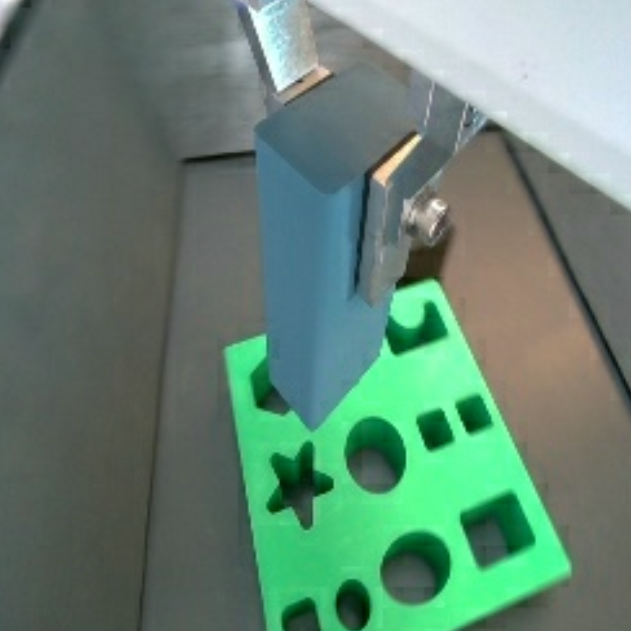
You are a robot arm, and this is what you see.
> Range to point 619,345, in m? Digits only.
0.443
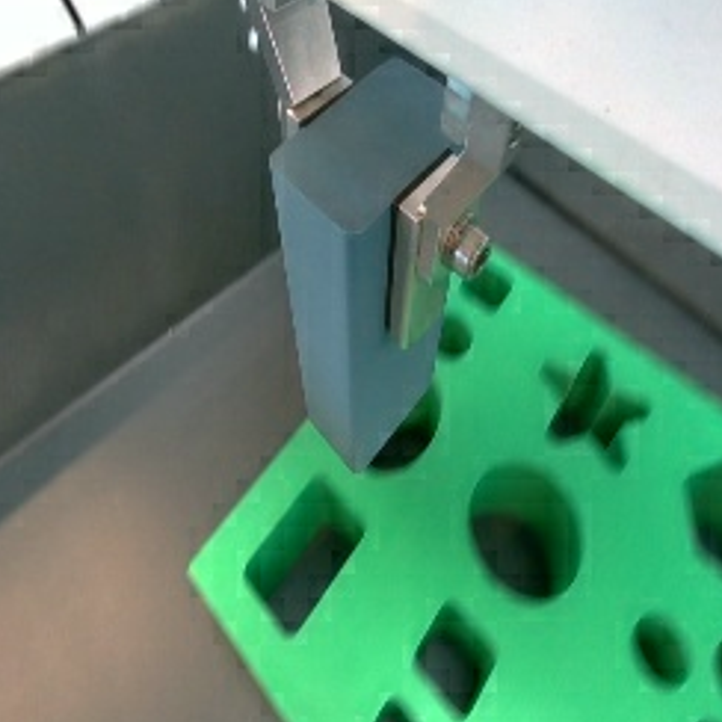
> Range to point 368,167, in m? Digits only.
0.116
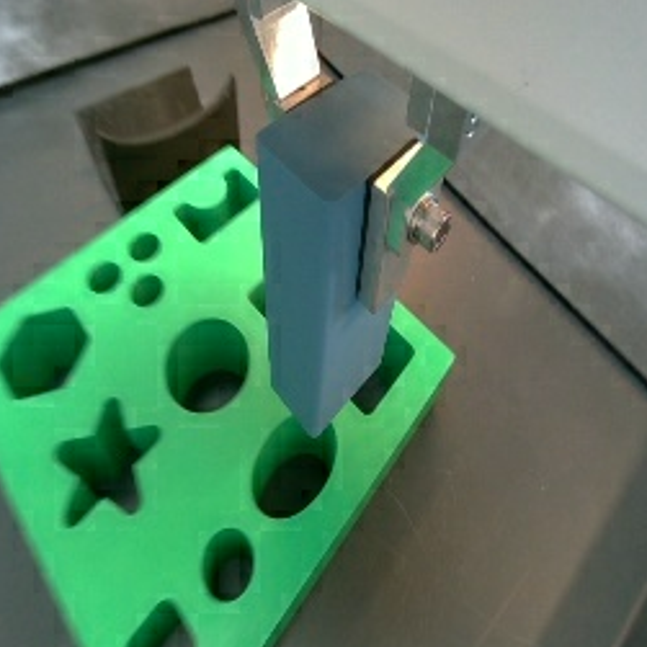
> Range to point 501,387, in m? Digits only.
0.317
